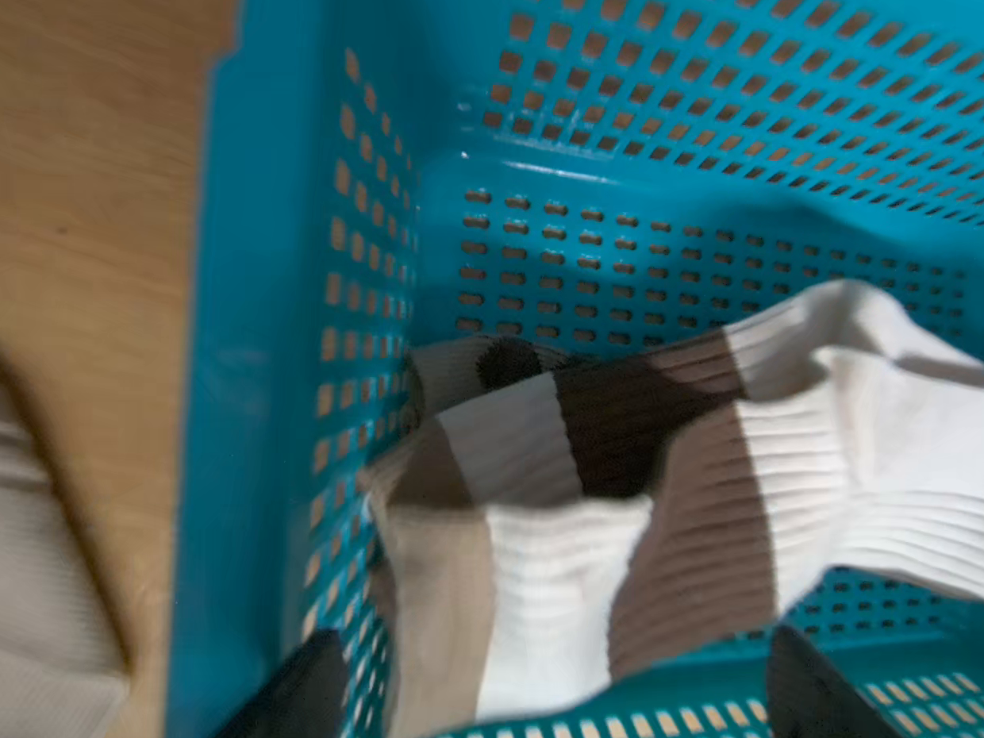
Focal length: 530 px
I'd like the distance from the camera to the banded socks at <917, 463>.
The banded socks at <917, 463> sits about 7.2 in away.

Is the banded socks at <917, 463> to your left, gripper-wise? Reply YES or NO.
NO

